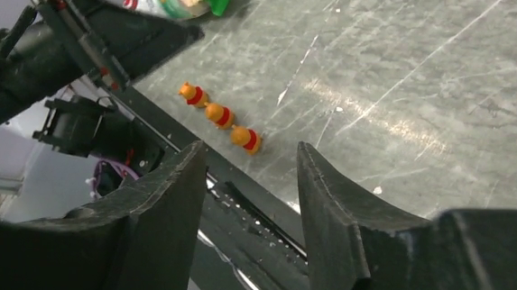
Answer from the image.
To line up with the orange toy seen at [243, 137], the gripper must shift left.
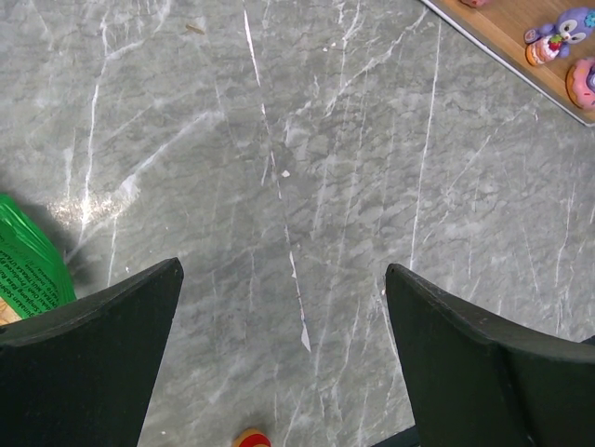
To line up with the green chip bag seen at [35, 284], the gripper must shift left.
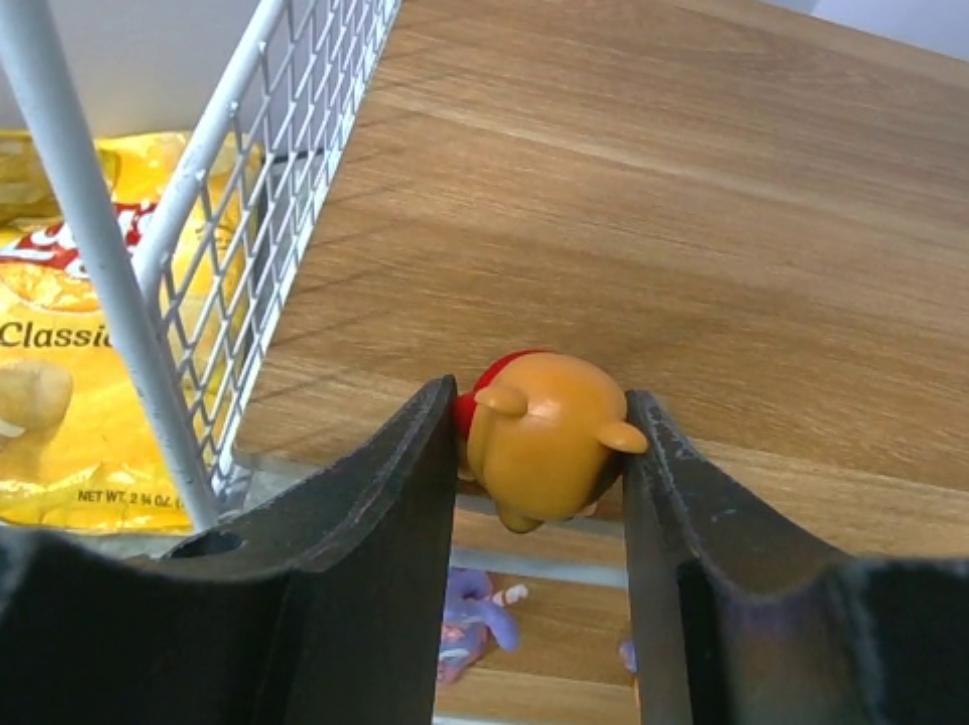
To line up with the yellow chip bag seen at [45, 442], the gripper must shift left.
